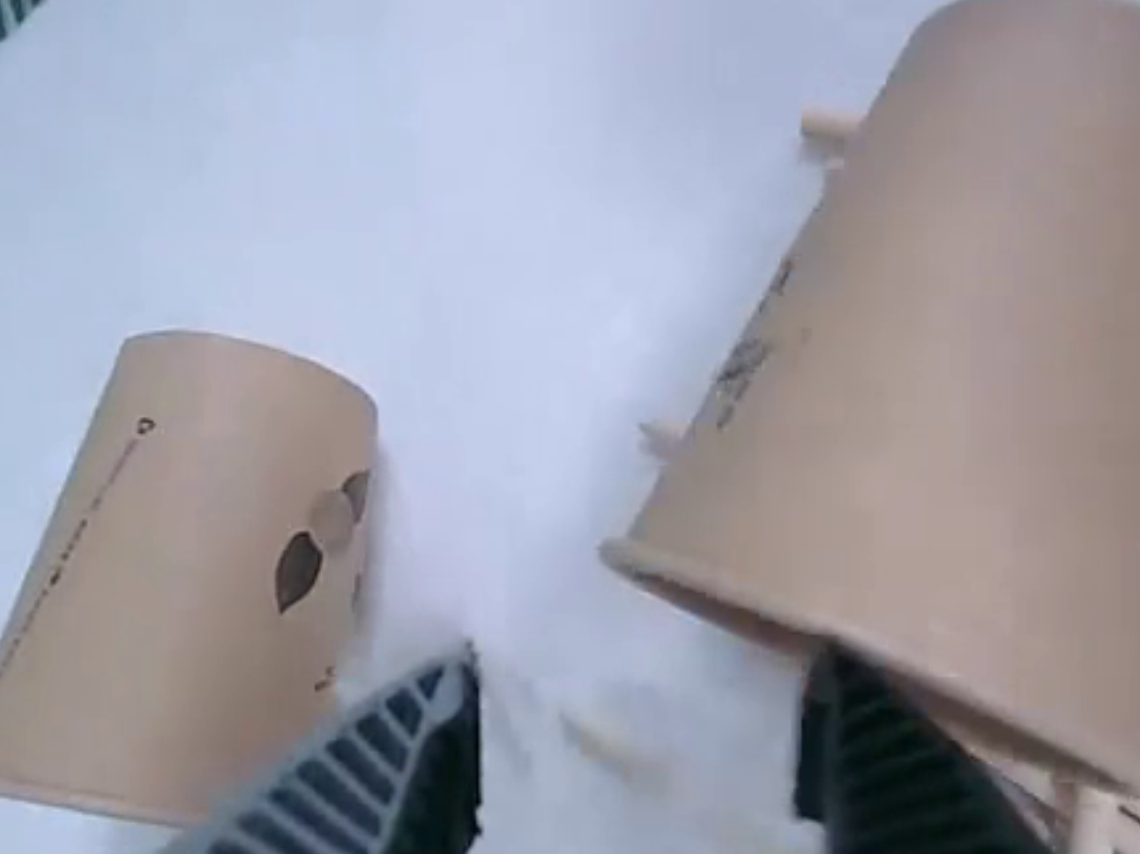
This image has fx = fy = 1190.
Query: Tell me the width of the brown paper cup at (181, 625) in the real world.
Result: about 55 mm
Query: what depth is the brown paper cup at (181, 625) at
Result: about 200 mm
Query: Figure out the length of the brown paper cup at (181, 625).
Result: about 85 mm
